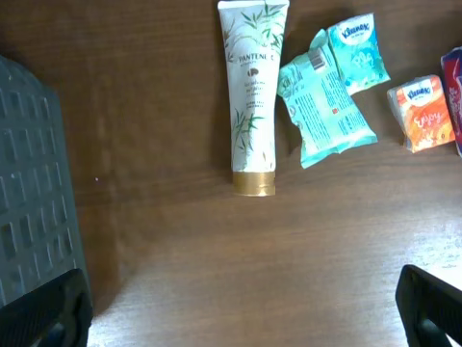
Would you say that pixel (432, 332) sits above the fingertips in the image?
no
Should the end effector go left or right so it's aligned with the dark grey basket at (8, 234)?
left
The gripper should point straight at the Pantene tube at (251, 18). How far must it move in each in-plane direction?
0.007 m to the right, 0.074 m up
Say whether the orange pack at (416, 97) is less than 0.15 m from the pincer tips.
no
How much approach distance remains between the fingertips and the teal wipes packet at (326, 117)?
approx. 0.250 m
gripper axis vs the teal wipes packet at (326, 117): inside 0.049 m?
no
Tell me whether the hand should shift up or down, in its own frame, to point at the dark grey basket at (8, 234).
down
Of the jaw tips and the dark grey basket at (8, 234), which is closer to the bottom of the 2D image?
the jaw tips
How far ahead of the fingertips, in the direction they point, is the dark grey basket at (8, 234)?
approx. 0.125 m
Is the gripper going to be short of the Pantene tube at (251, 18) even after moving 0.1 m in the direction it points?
yes
